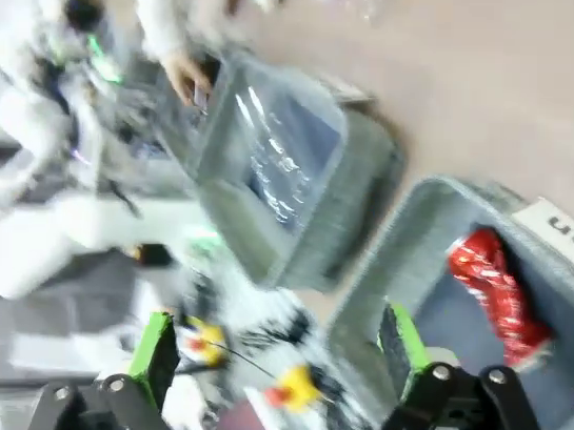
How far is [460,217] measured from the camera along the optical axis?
0.34 m

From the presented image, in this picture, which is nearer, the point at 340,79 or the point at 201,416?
the point at 340,79

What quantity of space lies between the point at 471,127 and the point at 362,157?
0.12 m

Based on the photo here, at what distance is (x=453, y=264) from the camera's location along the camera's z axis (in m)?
0.30

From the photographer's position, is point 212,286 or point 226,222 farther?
point 212,286

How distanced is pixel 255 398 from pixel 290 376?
0.16 meters

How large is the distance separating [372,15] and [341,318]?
37.0 centimetres

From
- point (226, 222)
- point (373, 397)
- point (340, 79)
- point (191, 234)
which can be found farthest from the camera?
point (191, 234)

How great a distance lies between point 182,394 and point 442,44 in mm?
1141

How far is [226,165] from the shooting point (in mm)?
630

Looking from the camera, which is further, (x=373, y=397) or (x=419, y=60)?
(x=419, y=60)

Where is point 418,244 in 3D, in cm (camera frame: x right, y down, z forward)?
(13.3, 3.0, 37.0)

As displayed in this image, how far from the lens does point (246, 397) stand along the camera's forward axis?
0.80 m

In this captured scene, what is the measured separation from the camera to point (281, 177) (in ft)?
1.85

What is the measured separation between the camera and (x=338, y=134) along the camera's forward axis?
478 millimetres

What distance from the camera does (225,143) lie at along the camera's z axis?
61.3 cm

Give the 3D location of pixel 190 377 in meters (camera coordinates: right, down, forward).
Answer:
(-0.284, 0.487, 1.045)

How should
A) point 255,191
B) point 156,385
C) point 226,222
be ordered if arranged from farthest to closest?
point 255,191, point 226,222, point 156,385

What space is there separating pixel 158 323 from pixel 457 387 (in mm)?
99

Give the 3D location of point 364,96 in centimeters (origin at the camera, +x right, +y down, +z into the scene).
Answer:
(9.3, -14.0, 43.2)

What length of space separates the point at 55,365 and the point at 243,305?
112.4 cm

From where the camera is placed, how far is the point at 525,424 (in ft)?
0.24

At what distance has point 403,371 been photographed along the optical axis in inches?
4.22
